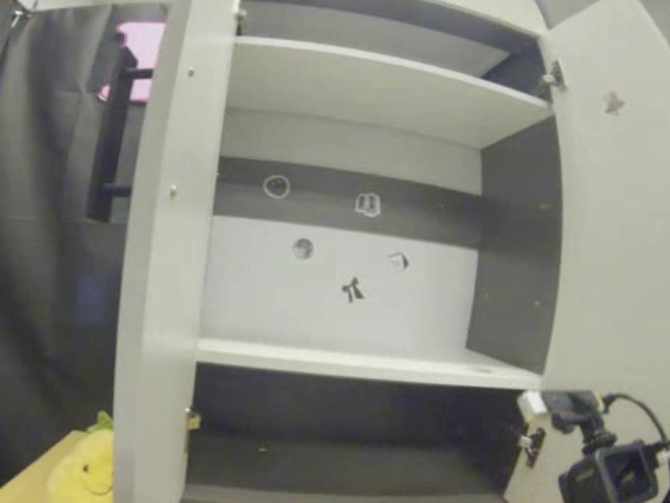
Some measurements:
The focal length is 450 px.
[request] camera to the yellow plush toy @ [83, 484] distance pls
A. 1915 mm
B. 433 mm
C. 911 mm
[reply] B
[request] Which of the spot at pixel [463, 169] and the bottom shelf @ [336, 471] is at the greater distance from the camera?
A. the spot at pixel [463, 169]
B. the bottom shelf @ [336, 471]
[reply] A
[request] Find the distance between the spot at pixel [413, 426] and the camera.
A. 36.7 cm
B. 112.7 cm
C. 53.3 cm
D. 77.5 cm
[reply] D
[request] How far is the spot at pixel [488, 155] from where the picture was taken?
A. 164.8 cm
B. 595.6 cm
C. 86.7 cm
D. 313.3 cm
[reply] C
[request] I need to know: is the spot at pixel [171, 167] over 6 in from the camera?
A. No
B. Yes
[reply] B
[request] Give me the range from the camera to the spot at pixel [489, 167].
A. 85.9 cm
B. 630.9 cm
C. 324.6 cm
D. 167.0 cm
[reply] A
